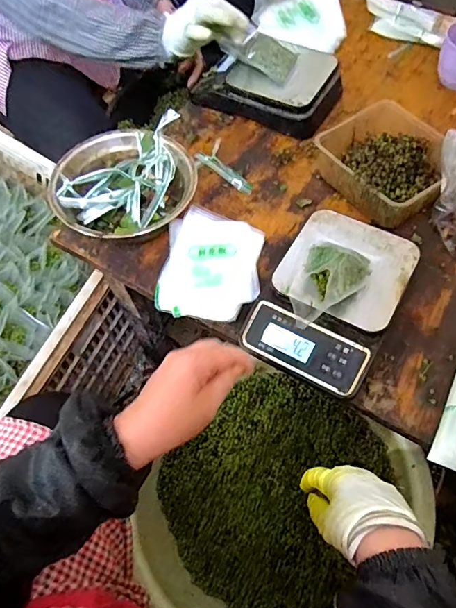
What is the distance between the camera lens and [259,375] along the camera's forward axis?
0.638m

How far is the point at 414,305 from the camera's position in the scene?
1.791 ft

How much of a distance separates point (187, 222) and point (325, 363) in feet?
0.900

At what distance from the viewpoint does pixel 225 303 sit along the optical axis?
1.814 feet

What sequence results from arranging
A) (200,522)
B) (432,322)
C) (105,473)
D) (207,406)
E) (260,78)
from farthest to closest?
(260,78), (200,522), (432,322), (207,406), (105,473)

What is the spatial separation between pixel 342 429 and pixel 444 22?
705 mm

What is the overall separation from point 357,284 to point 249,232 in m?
0.191

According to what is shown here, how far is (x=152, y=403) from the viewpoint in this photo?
34.3 cm

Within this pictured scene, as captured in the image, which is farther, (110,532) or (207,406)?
(110,532)

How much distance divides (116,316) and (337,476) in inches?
23.27

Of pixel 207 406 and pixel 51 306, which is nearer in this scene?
pixel 207 406

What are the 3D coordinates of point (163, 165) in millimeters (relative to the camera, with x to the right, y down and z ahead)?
(-89, -190, 642)

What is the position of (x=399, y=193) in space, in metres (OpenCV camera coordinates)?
(0.232, -0.147, 0.595)

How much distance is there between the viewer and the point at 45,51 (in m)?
0.905

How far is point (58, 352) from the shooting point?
28.05 inches

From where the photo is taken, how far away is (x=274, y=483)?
1.897 feet

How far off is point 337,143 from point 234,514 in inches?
21.72

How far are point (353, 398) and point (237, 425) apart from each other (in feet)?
0.640

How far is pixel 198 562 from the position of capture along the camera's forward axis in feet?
1.876

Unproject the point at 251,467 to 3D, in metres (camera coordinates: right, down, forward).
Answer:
(0.033, 0.228, 0.587)

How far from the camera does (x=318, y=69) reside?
0.719 metres

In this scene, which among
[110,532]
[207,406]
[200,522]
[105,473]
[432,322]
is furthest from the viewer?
[200,522]

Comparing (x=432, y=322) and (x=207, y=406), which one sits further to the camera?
(x=432, y=322)
